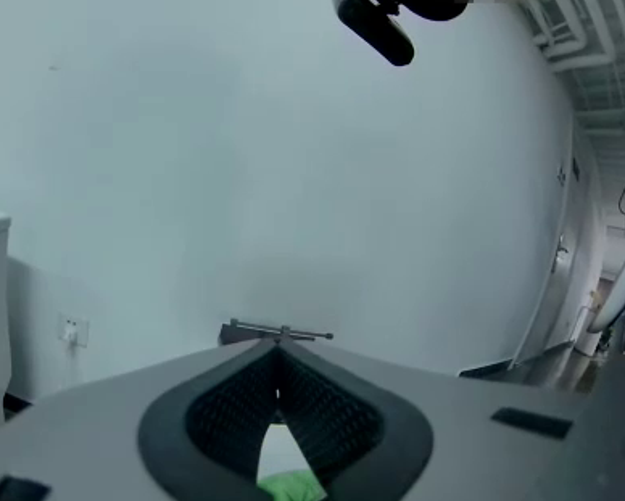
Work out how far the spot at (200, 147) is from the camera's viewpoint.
~46 cm

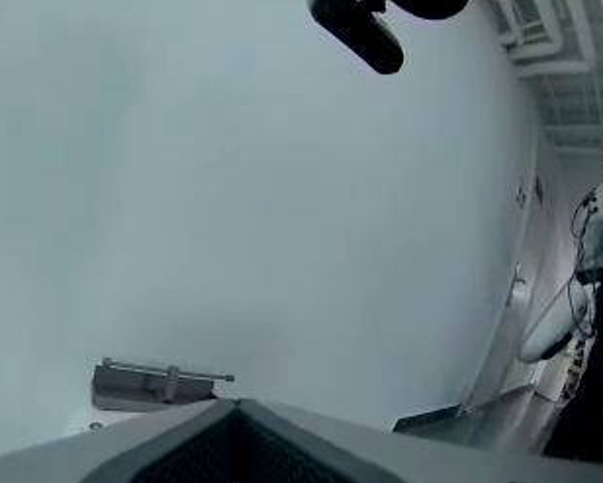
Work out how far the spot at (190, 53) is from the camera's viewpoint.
~50 cm

